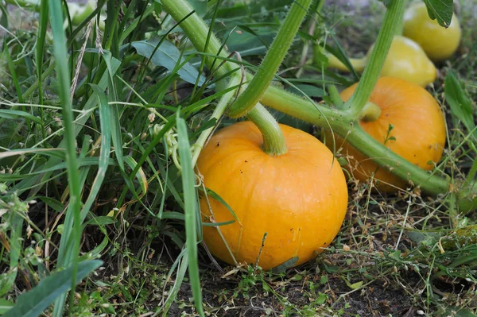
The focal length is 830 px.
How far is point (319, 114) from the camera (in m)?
1.180
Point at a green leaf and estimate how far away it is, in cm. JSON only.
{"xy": [168, 58], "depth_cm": 112.1}
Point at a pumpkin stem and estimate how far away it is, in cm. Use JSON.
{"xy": [268, 130], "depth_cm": 108.7}
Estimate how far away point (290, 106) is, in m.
1.163
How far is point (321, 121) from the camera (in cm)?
118.9
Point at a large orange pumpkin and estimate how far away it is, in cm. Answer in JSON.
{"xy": [270, 196], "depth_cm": 105.8}
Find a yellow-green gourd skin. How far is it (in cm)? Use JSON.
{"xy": [397, 63], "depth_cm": 144.9}
